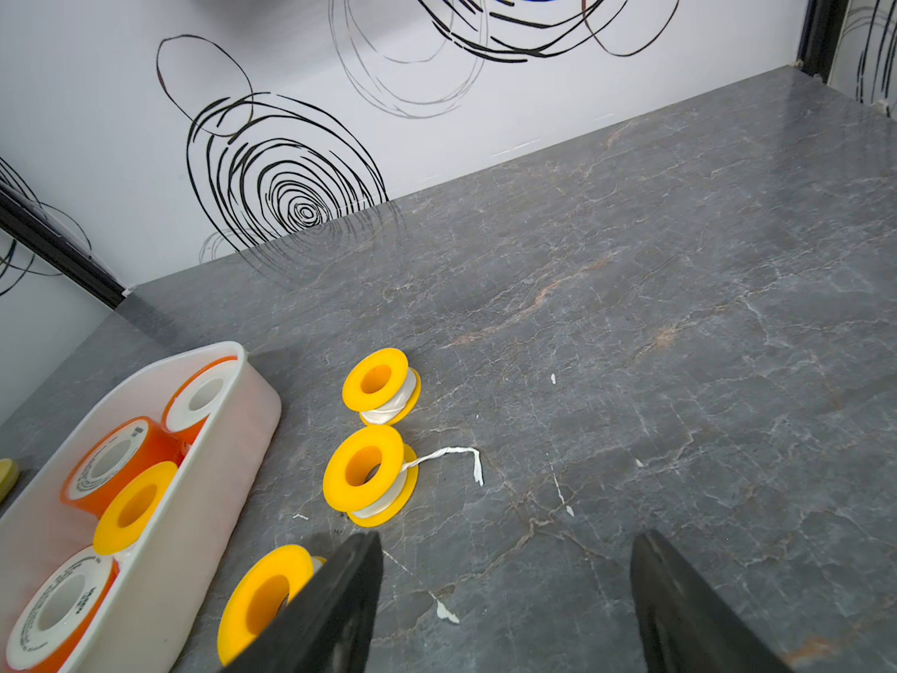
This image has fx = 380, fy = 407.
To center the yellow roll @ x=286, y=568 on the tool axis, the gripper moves 13.1 centimetres to the left and 12.8 centimetres down.
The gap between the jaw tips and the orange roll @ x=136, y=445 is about 35.9 centimetres.
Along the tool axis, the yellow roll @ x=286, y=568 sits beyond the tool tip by 7.9 centimetres.
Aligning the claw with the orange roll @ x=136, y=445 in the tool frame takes 29.5 centimetres to the left and 11.8 centimetres down.
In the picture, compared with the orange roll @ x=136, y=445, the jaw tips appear lower.
